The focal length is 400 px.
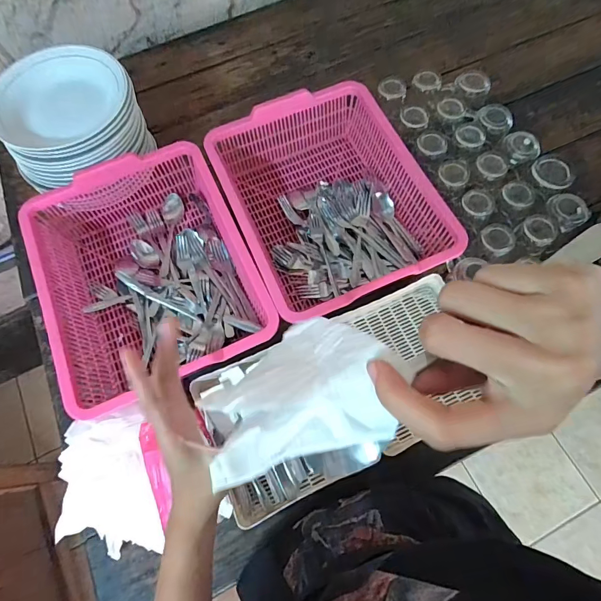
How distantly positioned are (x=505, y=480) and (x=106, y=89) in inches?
54.38

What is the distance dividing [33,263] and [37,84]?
30.0cm

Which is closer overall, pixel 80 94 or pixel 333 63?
pixel 80 94

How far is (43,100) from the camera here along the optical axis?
662 millimetres

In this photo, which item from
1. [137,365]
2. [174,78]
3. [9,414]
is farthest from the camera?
[9,414]

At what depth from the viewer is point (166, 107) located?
84.6cm

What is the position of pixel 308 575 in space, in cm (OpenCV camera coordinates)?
(0.8, 26.1, 37.6)

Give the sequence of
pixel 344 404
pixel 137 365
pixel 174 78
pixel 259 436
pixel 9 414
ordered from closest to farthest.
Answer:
1. pixel 344 404
2. pixel 259 436
3. pixel 137 365
4. pixel 174 78
5. pixel 9 414

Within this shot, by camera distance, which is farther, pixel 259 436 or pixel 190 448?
pixel 190 448

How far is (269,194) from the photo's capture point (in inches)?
29.30

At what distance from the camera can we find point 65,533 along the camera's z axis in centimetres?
53.5

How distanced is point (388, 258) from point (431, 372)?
518 mm

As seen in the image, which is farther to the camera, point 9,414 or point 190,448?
point 9,414

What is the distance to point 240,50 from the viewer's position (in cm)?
91.0

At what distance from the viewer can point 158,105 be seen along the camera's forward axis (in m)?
0.843

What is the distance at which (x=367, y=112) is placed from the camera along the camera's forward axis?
0.710 meters

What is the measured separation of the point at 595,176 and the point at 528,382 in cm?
84.9

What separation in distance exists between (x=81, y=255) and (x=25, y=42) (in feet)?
1.736

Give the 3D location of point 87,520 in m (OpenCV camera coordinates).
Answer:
(-0.291, 0.300, 0.541)

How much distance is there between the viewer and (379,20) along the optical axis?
94.5cm

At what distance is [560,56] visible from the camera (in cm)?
83.5

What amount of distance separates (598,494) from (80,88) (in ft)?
5.425

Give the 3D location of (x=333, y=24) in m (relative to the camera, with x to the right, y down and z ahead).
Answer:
(0.078, -0.664, 0.952)
